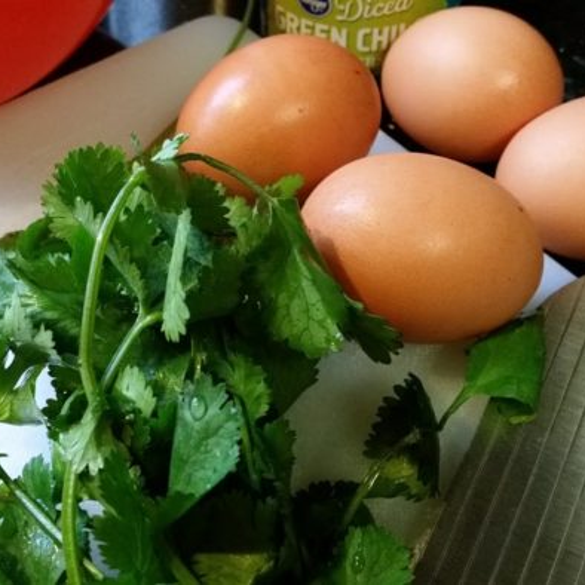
Query: Find the true width of the eggshell near (426, 245).
1) 12.9cm 2) 7.1cm 3) 2.2cm 4) 3.9cm
Result: 4
Query: How far back from the lens is the cilantro leaf near (299, 287)?
1) 9.2cm 2) 19.1cm 3) 13.3cm 4) 27.4cm
Result: 4
Query: dist the eggshell near (426, 245) to the cilantro leaf near (299, 287)?
1) 3.3cm 2) 13.6cm 3) 5.3cm 4) 8.5cm
Result: 1
